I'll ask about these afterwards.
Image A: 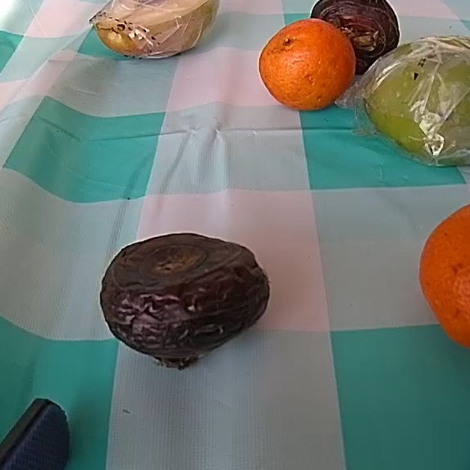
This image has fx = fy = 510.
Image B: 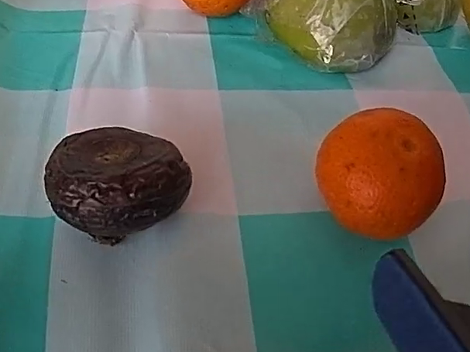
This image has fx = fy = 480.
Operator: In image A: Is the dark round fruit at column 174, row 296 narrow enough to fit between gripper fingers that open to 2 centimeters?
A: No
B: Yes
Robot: A
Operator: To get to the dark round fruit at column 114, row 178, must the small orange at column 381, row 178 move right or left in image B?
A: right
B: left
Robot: B
